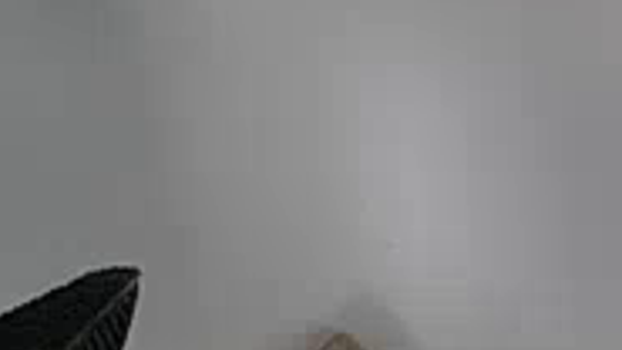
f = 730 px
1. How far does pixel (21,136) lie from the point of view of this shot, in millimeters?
259
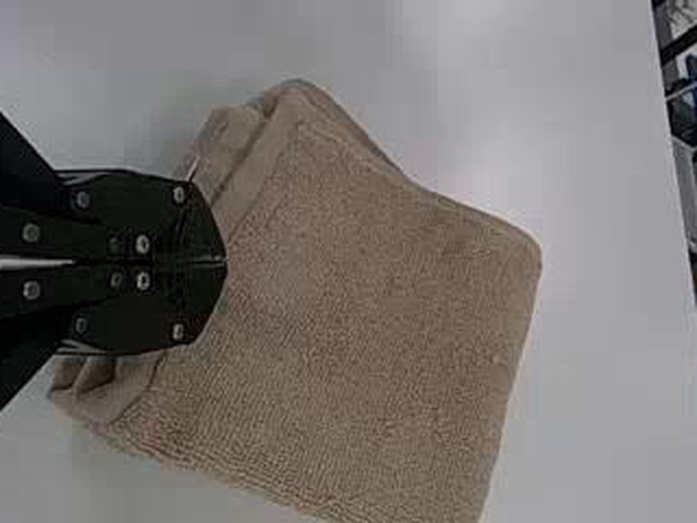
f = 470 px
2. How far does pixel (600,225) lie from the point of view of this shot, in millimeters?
389
